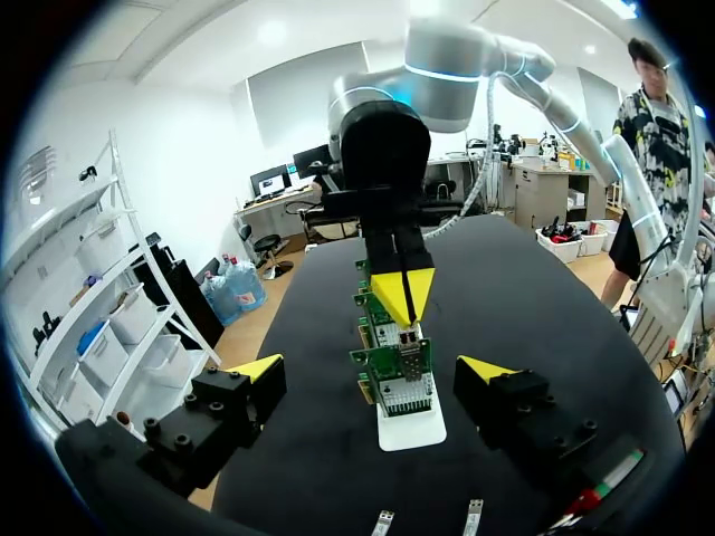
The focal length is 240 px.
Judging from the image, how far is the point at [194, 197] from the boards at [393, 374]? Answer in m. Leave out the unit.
2.55
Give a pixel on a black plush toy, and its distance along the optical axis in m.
no black plush toy in this image
